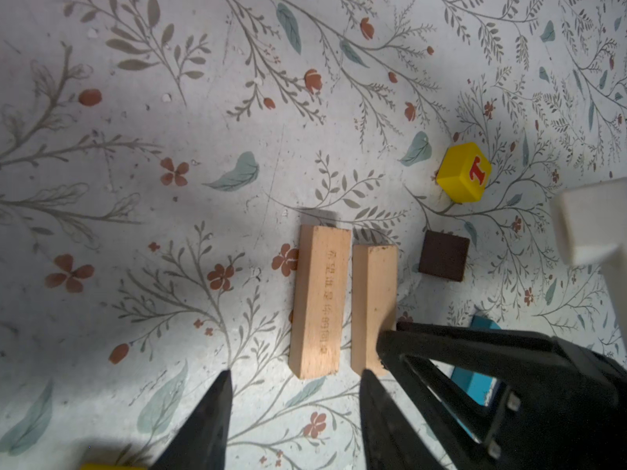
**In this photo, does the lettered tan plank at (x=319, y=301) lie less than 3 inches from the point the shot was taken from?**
no

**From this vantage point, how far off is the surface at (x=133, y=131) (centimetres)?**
10.5

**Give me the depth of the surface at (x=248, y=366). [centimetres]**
13.5

